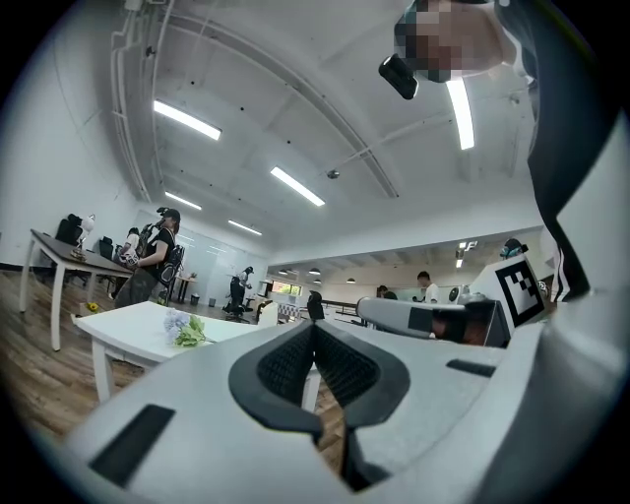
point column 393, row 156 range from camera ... 2.29 m
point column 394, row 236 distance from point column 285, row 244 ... 4.20 m
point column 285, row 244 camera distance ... 6.07 m
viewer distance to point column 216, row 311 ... 3.98 m
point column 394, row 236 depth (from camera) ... 3.05 m
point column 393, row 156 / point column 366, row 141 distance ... 0.59 m
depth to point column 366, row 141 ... 2.15 m
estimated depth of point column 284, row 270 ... 6.26 m
